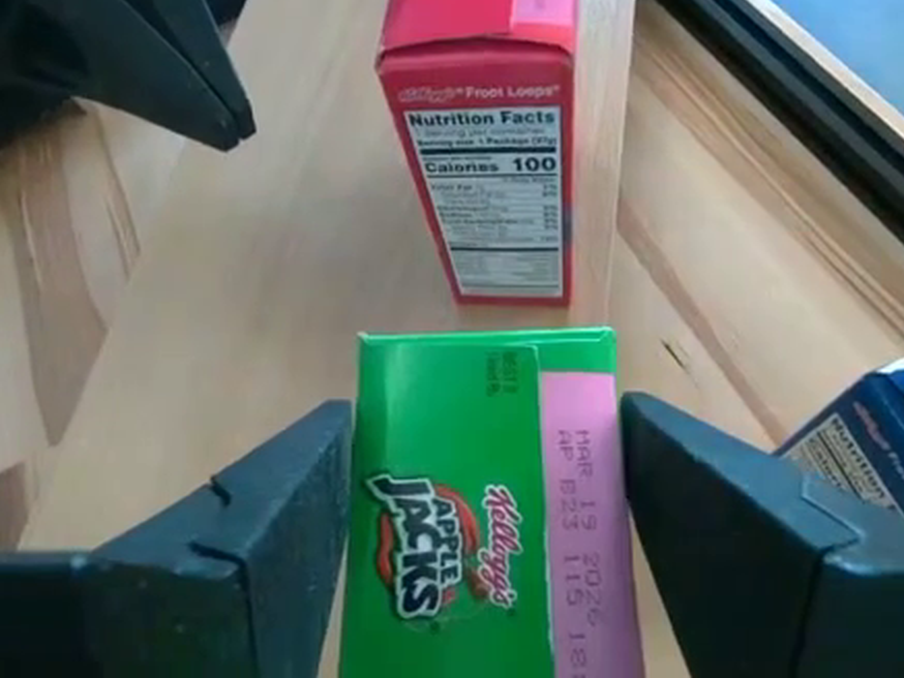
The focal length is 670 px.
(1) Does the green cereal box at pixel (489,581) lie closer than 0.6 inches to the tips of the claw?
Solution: no
